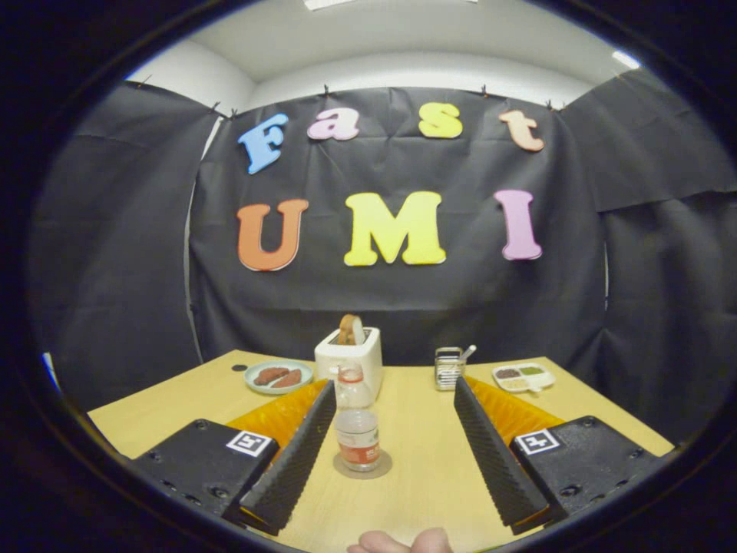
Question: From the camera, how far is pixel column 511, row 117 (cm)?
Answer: 76.3 centimetres

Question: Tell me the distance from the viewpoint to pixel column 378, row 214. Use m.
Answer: 0.851 metres

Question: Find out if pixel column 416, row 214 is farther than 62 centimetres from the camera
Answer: yes

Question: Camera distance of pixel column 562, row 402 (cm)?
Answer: 33.2 centimetres

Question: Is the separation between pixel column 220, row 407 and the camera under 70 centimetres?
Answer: yes

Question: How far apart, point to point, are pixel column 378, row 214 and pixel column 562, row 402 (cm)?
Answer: 83.0 centimetres

